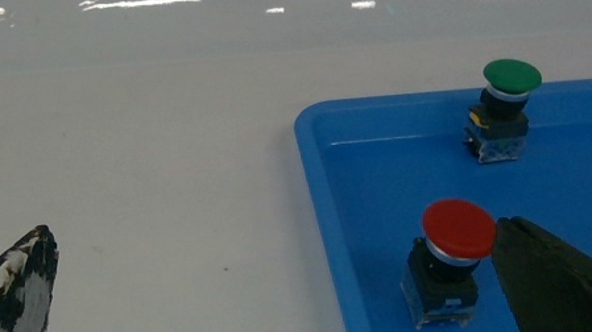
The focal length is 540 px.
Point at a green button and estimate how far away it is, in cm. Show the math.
Location: (508, 75)
Endpoints: (485, 77), (541, 77)
Apparent span = 541 − 485 = 56 px
True span ≈ 3.8 cm
Depth = focal length × true span ÷ apparent span = 540 × 3.8 ÷ 56 = 36.6 cm
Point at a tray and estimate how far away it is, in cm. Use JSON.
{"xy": [383, 156], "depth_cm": 43.0}
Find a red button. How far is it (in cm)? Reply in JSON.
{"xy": [459, 227], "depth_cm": 27.4}
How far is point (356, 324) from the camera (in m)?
0.282
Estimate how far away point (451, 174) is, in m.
0.409
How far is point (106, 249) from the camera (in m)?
0.375
